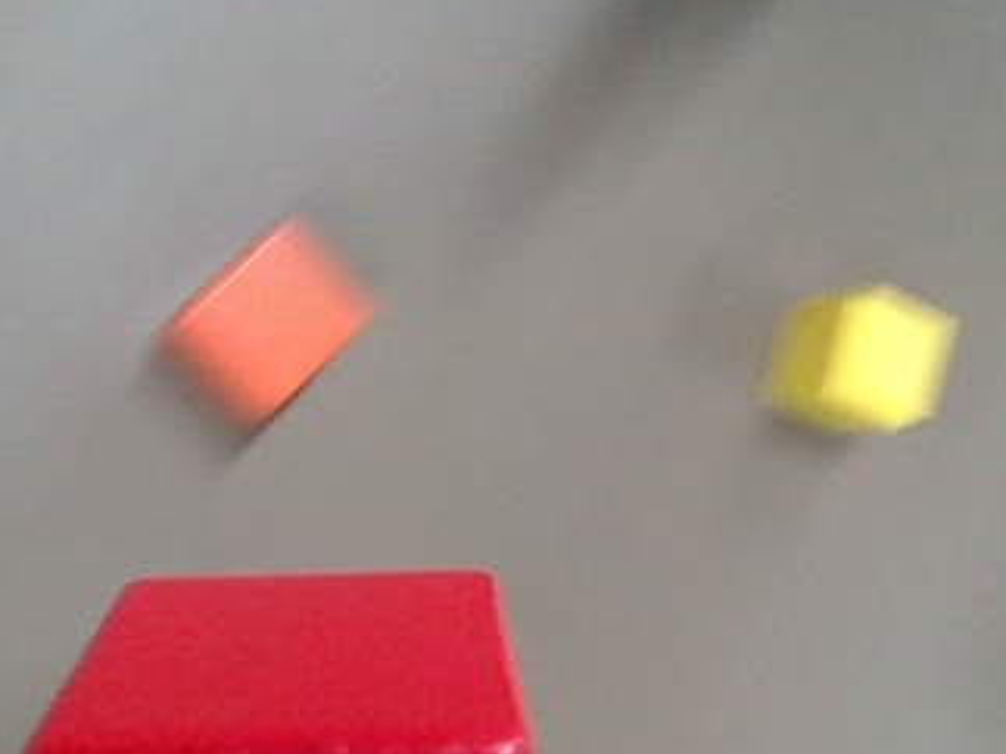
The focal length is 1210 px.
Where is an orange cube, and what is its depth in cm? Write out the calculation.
Location: (281, 310)
Edge pixels: (221, 274), (316, 369)
Span in pixels = √((316 - 221)² + (369 - 274)²) = 134 px
Physical span ≈ 4.9 cm
Depth = focal length × physical span / span in pixels = 1210 × 4.9 / 134 = 44.2 cm
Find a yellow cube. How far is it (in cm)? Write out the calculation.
Location: (861, 356)
Edge pixels: (840, 432), (878, 288)
Span in pixels = √((878 - 840)² + (432 - 288)²) = 149 px
Physical span ≈ 6.9 cm
Depth = focal length × physical span / span in pixels = 1210 × 6.9 / 149 = 56.0 cm
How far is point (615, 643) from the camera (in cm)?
54.5
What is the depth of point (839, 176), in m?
0.61
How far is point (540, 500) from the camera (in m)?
0.54
